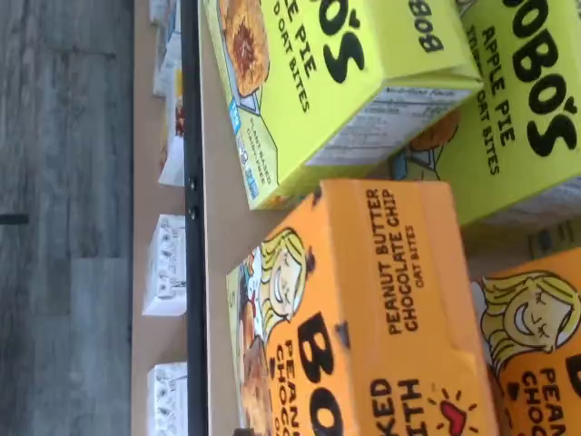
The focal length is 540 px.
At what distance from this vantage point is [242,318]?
0.865ft

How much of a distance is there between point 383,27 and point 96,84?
100.5cm

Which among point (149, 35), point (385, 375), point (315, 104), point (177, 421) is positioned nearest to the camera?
point (385, 375)

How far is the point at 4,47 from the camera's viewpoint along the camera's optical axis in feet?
3.436

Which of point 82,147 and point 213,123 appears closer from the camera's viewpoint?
point 213,123

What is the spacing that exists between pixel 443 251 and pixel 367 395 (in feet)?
0.173

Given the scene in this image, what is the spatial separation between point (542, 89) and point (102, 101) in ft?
3.219

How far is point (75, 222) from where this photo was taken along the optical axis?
0.989 metres

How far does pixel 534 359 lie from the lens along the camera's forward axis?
0.778 ft

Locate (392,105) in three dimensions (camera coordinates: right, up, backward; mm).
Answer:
(37, 47, -213)

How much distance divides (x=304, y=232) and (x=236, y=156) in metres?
0.156

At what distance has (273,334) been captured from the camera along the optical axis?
0.215 meters

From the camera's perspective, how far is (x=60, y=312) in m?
0.936

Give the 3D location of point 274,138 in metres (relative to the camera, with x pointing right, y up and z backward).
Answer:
(-0.012, 0.045, -0.277)

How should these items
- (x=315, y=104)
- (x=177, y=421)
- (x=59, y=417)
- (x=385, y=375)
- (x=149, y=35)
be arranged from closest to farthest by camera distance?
(x=385, y=375), (x=315, y=104), (x=177, y=421), (x=59, y=417), (x=149, y=35)

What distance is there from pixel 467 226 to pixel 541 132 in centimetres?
6.5

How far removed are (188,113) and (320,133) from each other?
0.534 feet

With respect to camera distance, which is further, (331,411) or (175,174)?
(175,174)

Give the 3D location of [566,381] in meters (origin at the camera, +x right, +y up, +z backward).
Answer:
(0.108, -0.062, -0.222)

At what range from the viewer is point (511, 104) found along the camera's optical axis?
0.860ft

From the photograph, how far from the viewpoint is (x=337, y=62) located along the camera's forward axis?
21.7cm

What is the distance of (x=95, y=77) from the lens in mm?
1086

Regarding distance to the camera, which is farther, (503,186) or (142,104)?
(142,104)
